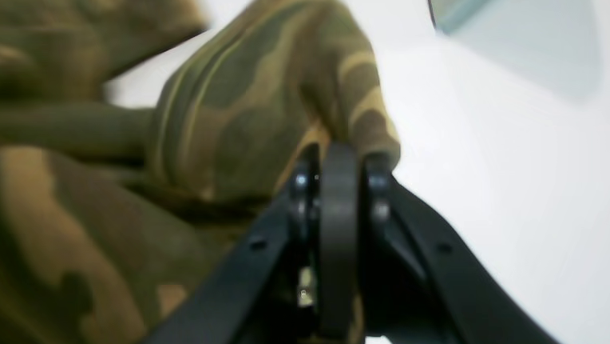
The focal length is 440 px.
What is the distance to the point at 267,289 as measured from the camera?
7.5 cm

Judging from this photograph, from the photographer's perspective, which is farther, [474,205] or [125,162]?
[474,205]

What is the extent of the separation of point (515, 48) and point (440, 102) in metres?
0.101

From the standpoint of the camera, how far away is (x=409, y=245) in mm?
84

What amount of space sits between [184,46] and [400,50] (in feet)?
0.539

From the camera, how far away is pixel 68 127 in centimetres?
23.9

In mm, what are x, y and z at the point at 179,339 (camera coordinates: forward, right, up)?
(63, -18, -24)

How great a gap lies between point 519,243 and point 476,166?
0.072 meters

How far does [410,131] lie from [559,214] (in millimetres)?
152

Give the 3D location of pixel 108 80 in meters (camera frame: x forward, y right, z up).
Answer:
(0.269, -0.111, 0.051)

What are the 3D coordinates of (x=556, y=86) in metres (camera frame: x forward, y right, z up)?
(0.386, 0.230, 0.078)

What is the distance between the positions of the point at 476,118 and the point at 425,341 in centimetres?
31.5

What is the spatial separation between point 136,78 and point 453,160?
0.230 m

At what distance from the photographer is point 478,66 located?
14.51 inches

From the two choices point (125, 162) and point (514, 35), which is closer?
point (125, 162)

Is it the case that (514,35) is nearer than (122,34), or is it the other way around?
(122,34)

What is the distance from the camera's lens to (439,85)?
1.161 ft

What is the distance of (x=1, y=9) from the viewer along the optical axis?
0.257 meters

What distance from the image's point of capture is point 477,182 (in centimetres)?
34.1

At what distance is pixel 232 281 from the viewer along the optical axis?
0.075 m

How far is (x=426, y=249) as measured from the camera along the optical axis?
7.9 centimetres
